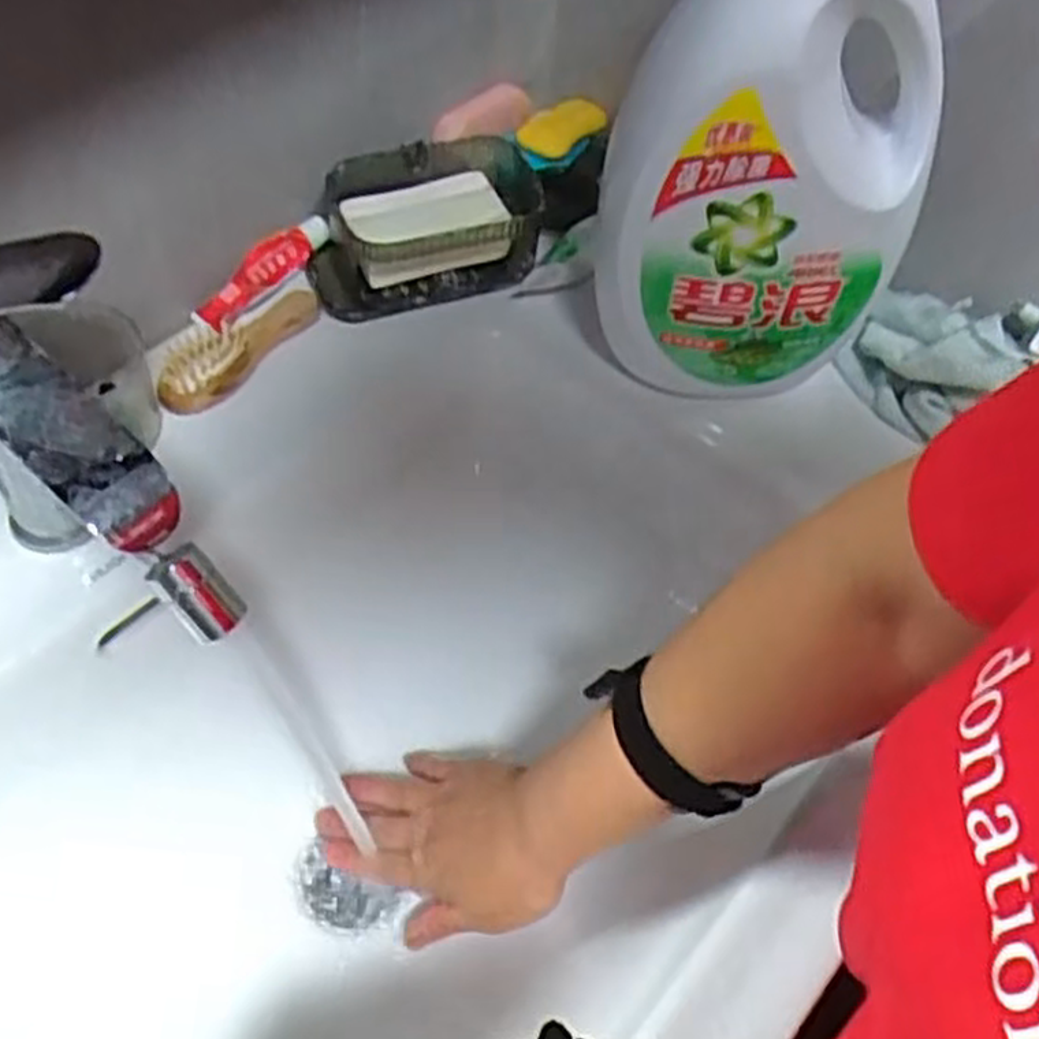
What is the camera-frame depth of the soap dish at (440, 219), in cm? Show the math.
Edges: (307, 262), (544, 206)
Physical span across the line of sight ≈ 16.3 cm
Span in pixels = √((544 − 307)² + (262 − 206)²) = 244 px
Focal length ≈ 1000 px
Distance from the camera = focal length × physical span ÷ span in pixels = 1000 × 16.3 ÷ 244 = 66.8 cm
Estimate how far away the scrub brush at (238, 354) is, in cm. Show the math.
Edges: (155, 391), (319, 308)
Physical span across the line of sight ≈ 11.6 cm
Span in pixels = √((319 − 155)² + (391 − 308)²) = 184 px
Distance from the camera = focal length × physical span ÷ span in pixels = 1000 × 11.6 ÷ 184 = 63.0 cm
